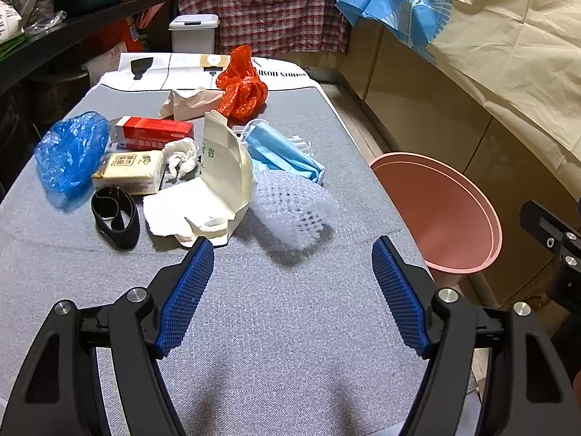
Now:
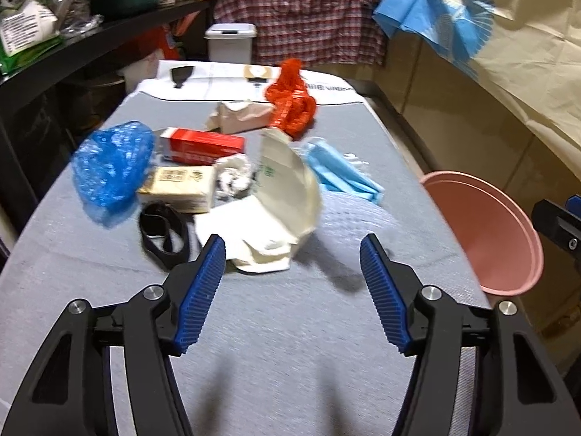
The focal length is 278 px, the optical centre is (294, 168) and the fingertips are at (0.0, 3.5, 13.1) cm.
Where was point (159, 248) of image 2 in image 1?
[110, 228]
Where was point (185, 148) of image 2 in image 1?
[138, 135]
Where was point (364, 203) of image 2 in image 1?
[301, 179]
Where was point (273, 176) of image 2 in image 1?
[214, 157]
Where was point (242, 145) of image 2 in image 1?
[190, 130]
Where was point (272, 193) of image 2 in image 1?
[215, 173]
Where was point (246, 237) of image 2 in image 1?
[188, 214]
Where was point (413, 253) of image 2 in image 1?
[354, 229]
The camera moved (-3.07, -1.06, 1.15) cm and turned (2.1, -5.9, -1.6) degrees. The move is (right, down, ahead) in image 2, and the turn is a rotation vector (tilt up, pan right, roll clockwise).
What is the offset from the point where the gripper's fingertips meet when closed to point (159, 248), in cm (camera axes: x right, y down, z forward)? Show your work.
Match in image 1: (110, 228)
Lens distortion: significant, but it mostly cancels in the depth
Corrected for the turn = (110, 228) rotated by (-2.1, 5.9, 1.6) degrees = (146, 230)
Disparity in y = 230 - 248 = -18 px
Pixels from centre = 230 - 168 = 62 px
Depth = (focal length · move down - pixels from centre · move ahead) / disparity = (278 · (-1.06) - 62 · 1.15) / (-18) = (-294.68 - 71.3) / (-18) = -365.98 / (-18) = 20.3 cm
Right of the camera ≈ -11.1 cm
Down from the camera ≈ 6.6 cm
Offset = (right, down, depth) - fingertips = (-11.1, 6.6, 20.3) - (0.0, 3.5, 13.1) = (-11.1, 3.1, 7.2) cm
Between the fingers? no
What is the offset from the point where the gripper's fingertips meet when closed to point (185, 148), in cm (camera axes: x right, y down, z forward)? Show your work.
Match in image 1: (138, 135)
Lens distortion: too large to triangulate
Depth ≈ 31.3 cm
Right of the camera ≈ -13.0 cm
Down from the camera ≈ -2.4 cm
Offset = (right, down, depth) - fingertips = (-13.0, -2.4, 31.3) - (0.0, 3.5, 13.1) = (-13.0, -5.9, 18.2) cm
Between the fingers? no
